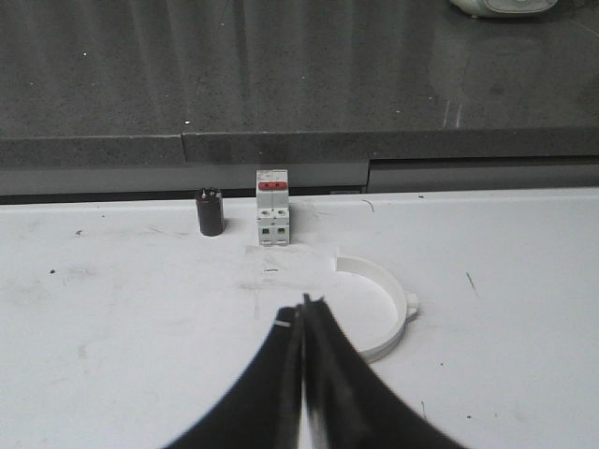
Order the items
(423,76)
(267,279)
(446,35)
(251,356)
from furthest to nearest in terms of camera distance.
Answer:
(446,35), (423,76), (267,279), (251,356)

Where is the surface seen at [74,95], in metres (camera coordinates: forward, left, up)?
(0.608, 0.291, 0.154)

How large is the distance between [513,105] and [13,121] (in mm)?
610

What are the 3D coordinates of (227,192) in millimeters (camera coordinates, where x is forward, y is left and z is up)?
(600, 90, 28)

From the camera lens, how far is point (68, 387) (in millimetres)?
387

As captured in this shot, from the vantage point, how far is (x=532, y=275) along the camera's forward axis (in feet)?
1.605

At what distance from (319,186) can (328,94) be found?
0.124 metres

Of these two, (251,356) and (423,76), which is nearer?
(251,356)

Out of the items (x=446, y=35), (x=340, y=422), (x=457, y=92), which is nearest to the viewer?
(x=340, y=422)

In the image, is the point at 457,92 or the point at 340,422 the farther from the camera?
the point at 457,92

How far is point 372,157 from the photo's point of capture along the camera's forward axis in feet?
1.828

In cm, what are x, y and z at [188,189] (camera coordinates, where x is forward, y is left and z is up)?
(59.5, 13.9, 3.1)

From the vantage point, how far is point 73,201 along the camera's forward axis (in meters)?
0.594

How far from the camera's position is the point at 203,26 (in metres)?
0.832

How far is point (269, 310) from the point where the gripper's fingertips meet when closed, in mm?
343

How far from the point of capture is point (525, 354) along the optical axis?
1.354 feet

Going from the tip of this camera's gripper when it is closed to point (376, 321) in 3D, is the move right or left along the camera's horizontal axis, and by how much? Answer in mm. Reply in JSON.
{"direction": "right", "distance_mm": 74}

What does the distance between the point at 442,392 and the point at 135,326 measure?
280 mm

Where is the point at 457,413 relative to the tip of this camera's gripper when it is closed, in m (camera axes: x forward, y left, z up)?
(0.254, -0.125, -0.128)

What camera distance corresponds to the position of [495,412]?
0.371 meters

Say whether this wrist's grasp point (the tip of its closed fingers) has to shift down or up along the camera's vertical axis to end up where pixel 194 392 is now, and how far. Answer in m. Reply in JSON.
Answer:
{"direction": "down", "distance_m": 0.116}

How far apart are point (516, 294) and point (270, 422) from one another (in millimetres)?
464

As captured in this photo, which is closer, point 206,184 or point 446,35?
point 206,184

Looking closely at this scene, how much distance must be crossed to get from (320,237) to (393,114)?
0.581 ft

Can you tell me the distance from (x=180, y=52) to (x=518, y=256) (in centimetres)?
56.7

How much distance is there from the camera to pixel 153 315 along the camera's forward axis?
446mm

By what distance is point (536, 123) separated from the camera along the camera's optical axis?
547mm
